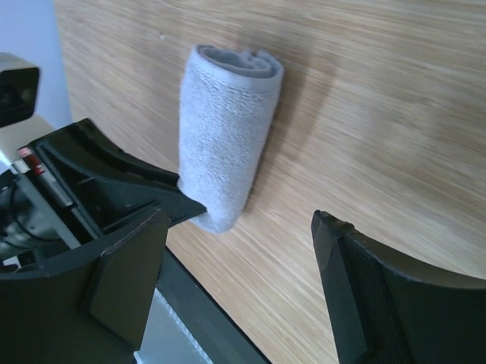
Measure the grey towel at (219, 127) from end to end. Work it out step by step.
Actual size ≈ 13.5 cm
Edge pixels: (195, 223), (239, 53)
Size in the image = √((239 − 195)² + (223 − 53)²) = 176 px
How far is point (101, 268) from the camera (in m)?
0.084
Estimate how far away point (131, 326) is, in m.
0.107
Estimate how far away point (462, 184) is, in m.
0.138
